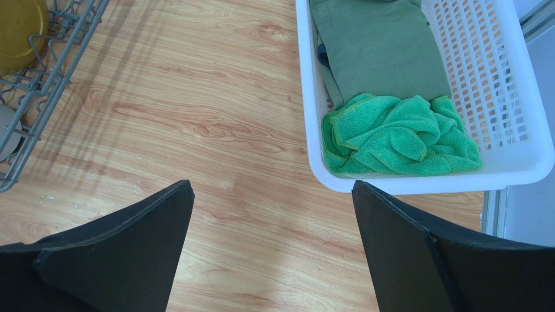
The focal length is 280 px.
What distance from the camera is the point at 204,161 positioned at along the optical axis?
1.299 feet

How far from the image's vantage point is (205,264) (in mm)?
363

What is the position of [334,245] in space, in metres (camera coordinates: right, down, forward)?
(0.081, 0.120, 0.372)

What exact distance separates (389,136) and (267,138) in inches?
6.52

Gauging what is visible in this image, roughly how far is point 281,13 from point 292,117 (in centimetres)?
18.2

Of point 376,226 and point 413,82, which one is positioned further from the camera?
point 413,82

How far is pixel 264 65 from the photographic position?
433mm

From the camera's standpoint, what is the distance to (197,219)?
1.236 feet

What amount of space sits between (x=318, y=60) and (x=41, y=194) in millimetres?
428

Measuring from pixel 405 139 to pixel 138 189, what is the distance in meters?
0.35

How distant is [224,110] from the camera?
16.34 inches

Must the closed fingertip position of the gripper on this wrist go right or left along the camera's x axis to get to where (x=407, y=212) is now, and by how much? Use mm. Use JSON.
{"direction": "right", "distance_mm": 47}

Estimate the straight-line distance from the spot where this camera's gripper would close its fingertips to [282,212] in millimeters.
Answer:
240

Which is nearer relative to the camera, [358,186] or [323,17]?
[358,186]

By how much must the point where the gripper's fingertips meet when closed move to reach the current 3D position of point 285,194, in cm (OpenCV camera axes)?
(1.6, 3.7, 23.7)

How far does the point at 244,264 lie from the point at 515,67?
0.41 meters

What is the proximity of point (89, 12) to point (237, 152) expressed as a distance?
30.0 cm

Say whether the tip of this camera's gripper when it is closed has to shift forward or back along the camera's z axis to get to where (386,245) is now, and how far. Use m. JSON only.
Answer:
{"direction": "back", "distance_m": 0.045}

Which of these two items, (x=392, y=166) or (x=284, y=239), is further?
(x=284, y=239)

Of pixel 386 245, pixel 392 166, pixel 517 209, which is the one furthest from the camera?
pixel 517 209

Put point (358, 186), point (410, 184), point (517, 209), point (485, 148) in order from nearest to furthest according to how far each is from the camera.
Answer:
1. point (358, 186)
2. point (410, 184)
3. point (485, 148)
4. point (517, 209)

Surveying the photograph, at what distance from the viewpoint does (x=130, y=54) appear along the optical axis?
0.43 metres

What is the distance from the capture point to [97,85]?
1.383 ft

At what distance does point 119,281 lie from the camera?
8.0 cm

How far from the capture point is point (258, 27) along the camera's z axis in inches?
17.70

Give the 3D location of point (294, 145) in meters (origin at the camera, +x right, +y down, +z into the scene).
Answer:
(0.029, -0.014, 0.404)

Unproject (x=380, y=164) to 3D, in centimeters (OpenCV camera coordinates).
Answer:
(12.6, 1.1, 32.9)
